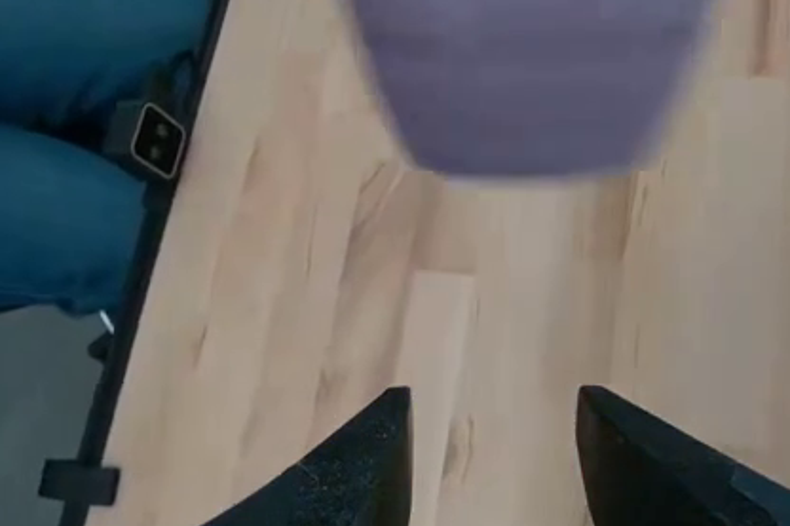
Query: How far are the pincers' tips from the purple mug at (525, 54) (mm)? A rough figure will do.
Result: roughly 67 mm
